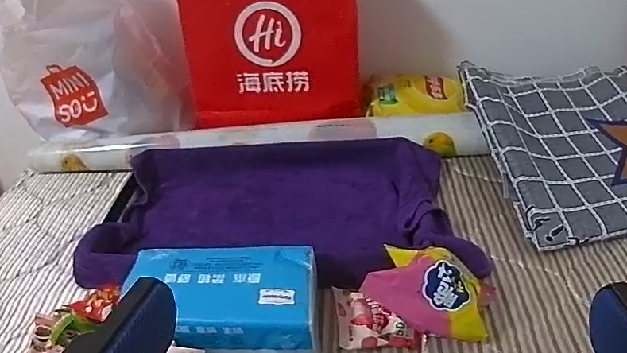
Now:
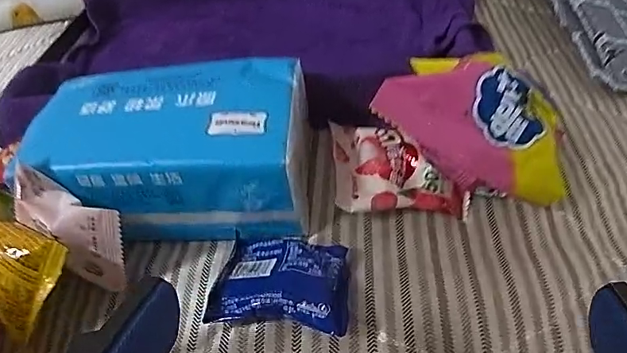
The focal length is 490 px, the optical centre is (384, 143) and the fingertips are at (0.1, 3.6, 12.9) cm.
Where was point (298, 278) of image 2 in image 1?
out of view
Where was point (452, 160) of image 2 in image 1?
[410, 319]
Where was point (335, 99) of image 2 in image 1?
[336, 270]
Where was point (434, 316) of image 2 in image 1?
out of view
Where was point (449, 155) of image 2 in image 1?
[408, 317]
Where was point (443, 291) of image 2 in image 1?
out of view
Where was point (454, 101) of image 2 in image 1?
[411, 285]
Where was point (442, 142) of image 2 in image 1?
[404, 310]
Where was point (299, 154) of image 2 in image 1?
[315, 312]
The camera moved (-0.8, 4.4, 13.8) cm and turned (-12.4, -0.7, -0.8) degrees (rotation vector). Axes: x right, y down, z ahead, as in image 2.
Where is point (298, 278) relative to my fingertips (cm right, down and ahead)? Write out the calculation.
Same point in image 1: out of view, so can't triangulate
Estimated depth: about 20.0 cm
Right of the camera: about -3.6 cm
Down from the camera: about 5.7 cm
Offset = (right, down, depth) - fingertips = (-3.6, 5.7, 20.0) - (0.1, 3.6, 12.9) = (-3.7, 2.1, 7.1) cm
Between the fingers? no
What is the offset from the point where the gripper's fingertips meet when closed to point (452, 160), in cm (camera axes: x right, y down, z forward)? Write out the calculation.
Same point in image 1: (410, 319)
Lens distortion: too large to triangulate
Estimated depth: about 21.6 cm
Right of the camera = (x - centre x) * depth / focal length = (452 - 384) * 21.6 / 490 = 3.0 cm
Down from the camera = (y - centre y) * depth / focal length = (160 - 143) * 21.6 / 490 = 0.7 cm
Offset = (right, down, depth) - fingertips = (3.0, 0.7, 21.6) - (0.1, 3.6, 12.9) = (2.9, -2.9, 8.7) cm
Between the fingers? no
